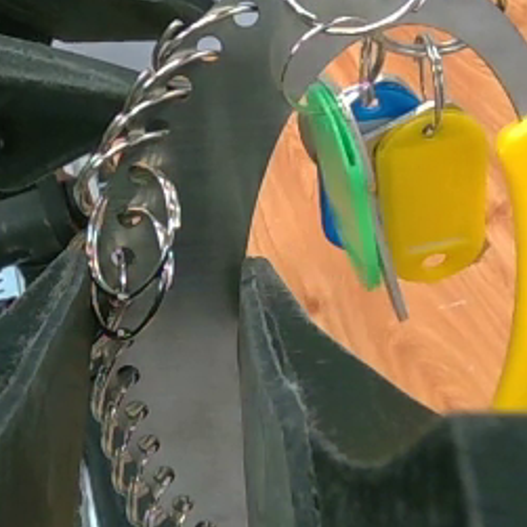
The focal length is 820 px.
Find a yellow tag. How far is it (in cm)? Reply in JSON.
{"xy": [429, 175], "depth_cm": 14.3}
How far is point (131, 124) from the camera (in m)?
0.13
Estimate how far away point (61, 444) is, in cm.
9.7
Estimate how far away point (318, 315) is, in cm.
63.1
